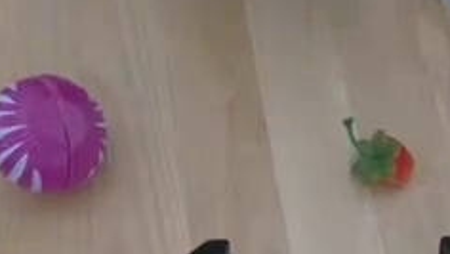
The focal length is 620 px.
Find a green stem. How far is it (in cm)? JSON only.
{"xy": [380, 159], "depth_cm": 30.7}
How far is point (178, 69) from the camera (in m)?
0.33
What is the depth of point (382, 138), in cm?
31.3
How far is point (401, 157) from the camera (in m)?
0.31
